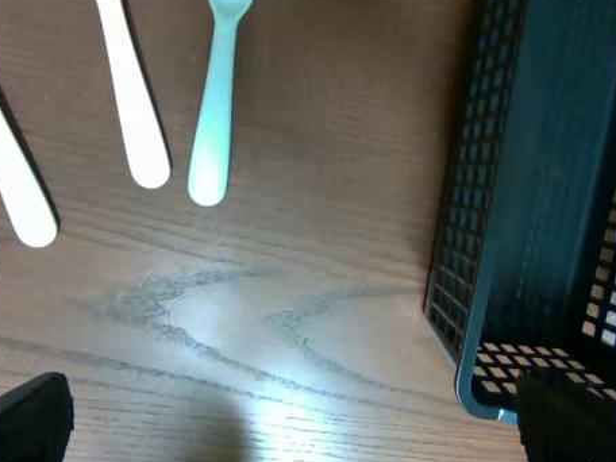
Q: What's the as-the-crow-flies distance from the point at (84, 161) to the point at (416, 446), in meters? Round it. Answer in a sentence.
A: Going straight from the point at (84, 161) to the point at (416, 446) covers 0.29 meters.
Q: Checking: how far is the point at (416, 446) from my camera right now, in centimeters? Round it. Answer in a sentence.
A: The estimated depth of the point at (416, 446) from the camera is 31 centimeters.
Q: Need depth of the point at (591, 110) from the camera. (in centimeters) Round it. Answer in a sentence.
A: The point at (591, 110) has a depth from the camera of 28 centimeters.
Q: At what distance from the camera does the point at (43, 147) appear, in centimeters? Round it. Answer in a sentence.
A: The distance between the lens and the point at (43, 147) is 25 centimeters.
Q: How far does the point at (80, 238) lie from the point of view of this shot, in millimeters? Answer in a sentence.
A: In this image, the depth of the point at (80, 238) is roughly 260 millimeters.
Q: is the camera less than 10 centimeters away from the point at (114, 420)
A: no
